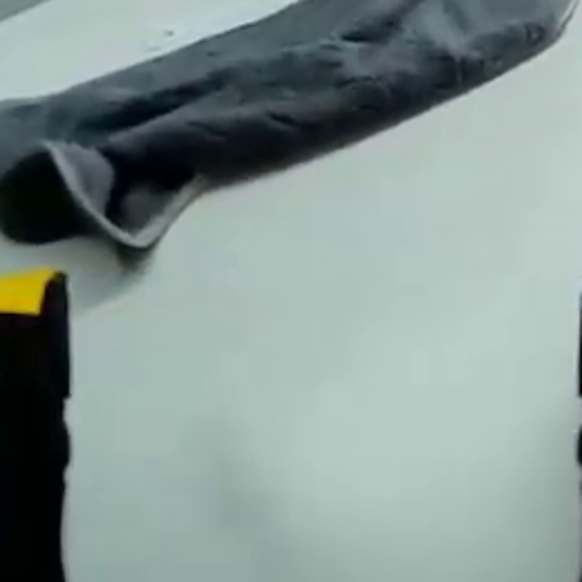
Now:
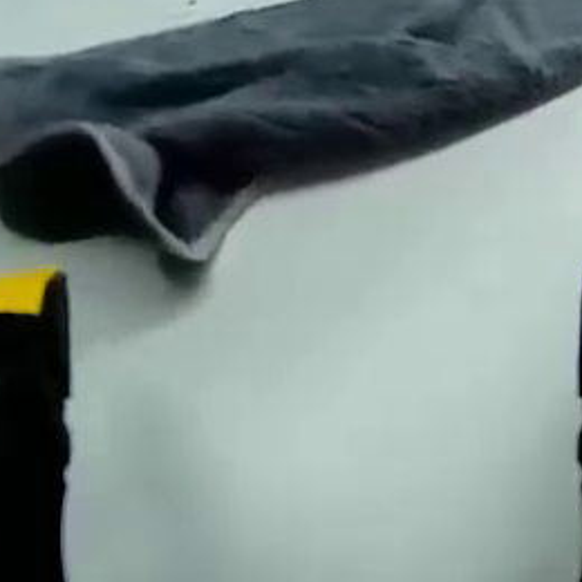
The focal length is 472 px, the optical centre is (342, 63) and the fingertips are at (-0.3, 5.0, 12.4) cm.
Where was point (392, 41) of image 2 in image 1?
[317, 47]
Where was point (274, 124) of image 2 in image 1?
[206, 131]
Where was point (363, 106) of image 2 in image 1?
[285, 108]
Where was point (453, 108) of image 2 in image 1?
[371, 102]
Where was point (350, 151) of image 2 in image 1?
[275, 148]
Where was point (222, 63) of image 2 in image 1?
[176, 85]
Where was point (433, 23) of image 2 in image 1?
[367, 26]
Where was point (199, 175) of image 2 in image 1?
[143, 178]
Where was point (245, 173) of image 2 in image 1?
[186, 173]
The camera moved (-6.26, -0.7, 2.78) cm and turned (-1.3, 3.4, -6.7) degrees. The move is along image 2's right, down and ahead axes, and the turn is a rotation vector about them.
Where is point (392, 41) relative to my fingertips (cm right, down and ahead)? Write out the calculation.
Match in image 1: (317, 47)
Lens distortion: small
Corrected for the turn = (317, 47) rotated by (1.3, -3.4, 6.7) degrees = (291, 32)
Parallax in x = 291 − 392 = -101 px
Pixels from centre = 291 − 342 = -51 px
Depth = (focal length × move right − pixels from centre × move ahead) ÷ parallax = (472 × (-6.26) − (-51) × 2.78) ÷ (-101) = (-2954.72 − (-141.78)) ÷ (-101) = -2812.94 ÷ (-101) = 27.9 cm
Right of the camera = (x − centre x) × depth ÷ focal length = (392 − 342) × 27.9 ÷ 472 = 3.0 cm
Down from the camera = (y − centre y) × depth ÷ focal length = (41 − 63) × 27.9 ÷ 472 = -1.3 cm
Offset = (right, down, depth) − fingertips = (3.0, -1.3, 27.9) − (-0.3, 5.0, 12.4) = (3.3, -6.3, 15.5) cm
Would closing now pinch that exact spot? no
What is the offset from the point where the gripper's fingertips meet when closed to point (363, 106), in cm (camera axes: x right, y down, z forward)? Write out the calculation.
Match in image 1: (285, 108)
Lens distortion: small
Corrected for the turn = (285, 108) rotated by (1.3, -3.4, 6.7) degrees = (252, 89)
Parallax in x = 252 − 363 = -111 px
Pixels from centre = 252 − 342 = -90 px
Depth = (focal length × move right − pixels from centre × move ahead) ÷ parallax = (472 × (-6.26) − (-90) × 2.78) ÷ (-111) = (-2954.72 − (-250.2)) ÷ (-111) = -2704.52 ÷ (-111) = 24.4 cm
Right of the camera = (x − centre x) × depth ÷ focal length = (363 − 342) × 24.4 ÷ 472 = 1.1 cm
Down from the camera = (y − centre y) × depth ÷ focal length = (106 − 63) × 24.4 ÷ 472 = 2.2 cm
Offset = (right, down, depth) − fingertips = (1.1, 2.2, 24.4) − (-0.3, 5.0, 12.4) = (1.4, -2.8, 12.0) cm
Would closing now pinch that exact spot? no
